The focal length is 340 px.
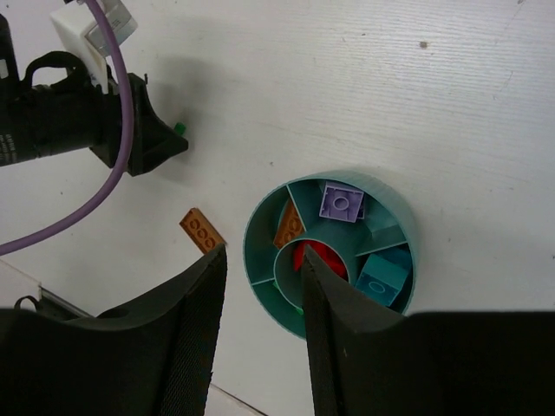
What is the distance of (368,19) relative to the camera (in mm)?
315

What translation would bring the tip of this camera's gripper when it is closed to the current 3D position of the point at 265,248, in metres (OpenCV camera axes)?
(-0.006, 0.020, 0.201)

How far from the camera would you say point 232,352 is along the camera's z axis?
47.2 cm

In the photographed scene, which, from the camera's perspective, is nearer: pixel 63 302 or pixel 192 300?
pixel 192 300

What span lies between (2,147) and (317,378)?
0.31 meters

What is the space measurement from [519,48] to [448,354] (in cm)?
33.5

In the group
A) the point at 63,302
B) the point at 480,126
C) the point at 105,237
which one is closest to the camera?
the point at 480,126

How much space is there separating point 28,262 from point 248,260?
570mm

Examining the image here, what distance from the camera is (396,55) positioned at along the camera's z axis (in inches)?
12.26

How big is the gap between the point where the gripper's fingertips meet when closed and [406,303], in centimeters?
16.1

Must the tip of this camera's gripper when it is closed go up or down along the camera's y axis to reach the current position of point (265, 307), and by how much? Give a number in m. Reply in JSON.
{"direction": "down", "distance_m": 0.071}

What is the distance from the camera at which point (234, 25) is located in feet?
1.22

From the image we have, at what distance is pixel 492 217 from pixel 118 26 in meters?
0.36

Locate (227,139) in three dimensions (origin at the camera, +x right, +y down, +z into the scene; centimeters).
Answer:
(-6.0, -8.8, 40.5)

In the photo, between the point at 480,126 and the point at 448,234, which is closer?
the point at 480,126

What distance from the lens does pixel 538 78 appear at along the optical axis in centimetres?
27.1

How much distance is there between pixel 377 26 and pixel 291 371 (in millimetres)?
404

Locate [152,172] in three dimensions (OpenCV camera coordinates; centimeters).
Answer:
(-17.3, -5.6, 46.8)

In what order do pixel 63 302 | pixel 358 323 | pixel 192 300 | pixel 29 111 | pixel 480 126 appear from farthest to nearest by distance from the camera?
pixel 63 302, pixel 480 126, pixel 29 111, pixel 192 300, pixel 358 323

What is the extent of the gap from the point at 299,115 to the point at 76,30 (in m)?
0.21

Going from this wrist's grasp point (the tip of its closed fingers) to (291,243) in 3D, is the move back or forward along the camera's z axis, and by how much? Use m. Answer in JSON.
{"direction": "forward", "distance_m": 0.115}

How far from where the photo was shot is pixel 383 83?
0.32 metres

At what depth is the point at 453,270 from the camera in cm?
32.8

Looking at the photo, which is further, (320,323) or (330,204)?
(330,204)

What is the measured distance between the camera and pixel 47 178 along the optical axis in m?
0.57

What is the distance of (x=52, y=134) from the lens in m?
0.29

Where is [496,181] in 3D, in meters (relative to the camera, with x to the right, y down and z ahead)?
(0.194, -0.028, 0.298)
